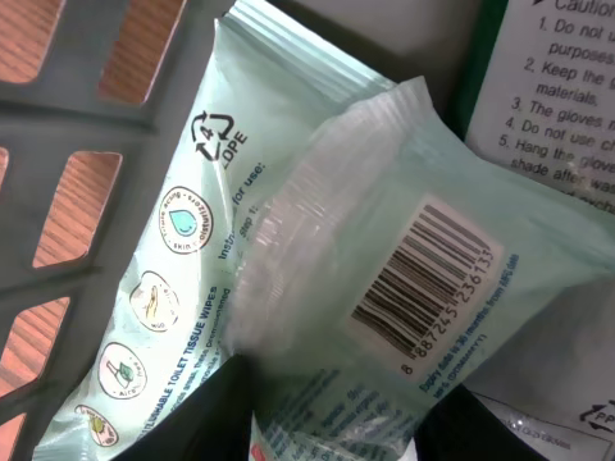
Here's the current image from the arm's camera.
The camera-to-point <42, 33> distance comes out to 139 mm.
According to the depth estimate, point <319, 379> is 78 mm from the camera.
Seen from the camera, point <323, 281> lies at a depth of 75 mm.
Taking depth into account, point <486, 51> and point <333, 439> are 80 mm apart.
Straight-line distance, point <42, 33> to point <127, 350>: 109 mm.
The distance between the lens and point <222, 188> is 83 mm.
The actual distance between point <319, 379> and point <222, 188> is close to 41 mm.
